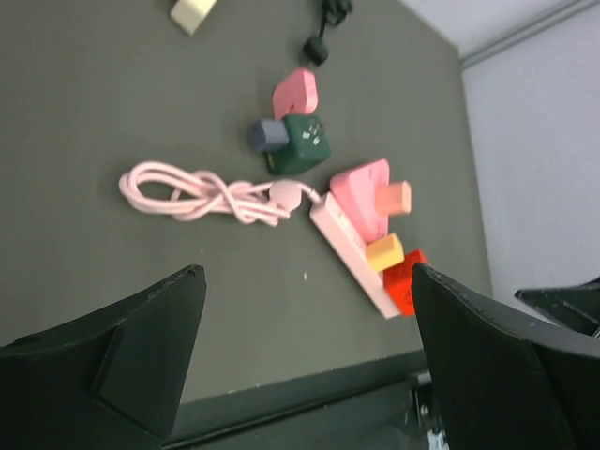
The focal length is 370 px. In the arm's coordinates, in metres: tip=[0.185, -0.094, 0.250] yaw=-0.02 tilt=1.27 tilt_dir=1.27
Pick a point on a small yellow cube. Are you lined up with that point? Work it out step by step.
Small yellow cube: at (384, 252)
Where the gripper would land if lowered straight down: (131, 304)
Error right in the picture: about 0.283 m
Error up in the picture: about 0.078 m
Picture right, in the arm's axes = (cos(yaw), sin(yaw)) = (cos(-0.02), sin(-0.02)) = (1.000, -0.020)
Picture up, in the arm's axes = (-sin(yaw), cos(yaw)) = (0.020, 1.000)
Move = error right * picture right + error up * picture up = 0.283 * (1.000, -0.020) + 0.078 * (0.020, 1.000) = (0.285, 0.072) m
Goal = tip + move = (0.185, -0.094) + (0.285, 0.072) = (0.470, -0.022) m
Distance to move = sqrt(0.285^2 + 0.072^2) = 0.294 m
Lined up (within 0.02 m)? 0.294 >= 0.02, so no
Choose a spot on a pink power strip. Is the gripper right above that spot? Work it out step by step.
Pink power strip: at (328, 216)
Where the gripper would land if lowered straight down: (131, 304)
Error right in the picture: about 0.207 m
Error up in the picture: about 0.117 m
Picture right, in the arm's axes = (cos(yaw), sin(yaw)) = (cos(-0.02), sin(-0.02)) = (1.000, -0.020)
Picture up, in the arm's axes = (-sin(yaw), cos(yaw)) = (0.020, 1.000)
Move = error right * picture right + error up * picture up = 0.207 * (1.000, -0.020) + 0.117 * (0.020, 1.000) = (0.209, 0.113) m
Goal = tip + move = (0.185, -0.094) + (0.209, 0.113) = (0.394, 0.019) m
Distance to move = sqrt(0.209^2 + 0.113^2) = 0.238 m
Lined up (within 0.02 m)? 0.238 >= 0.02, so no
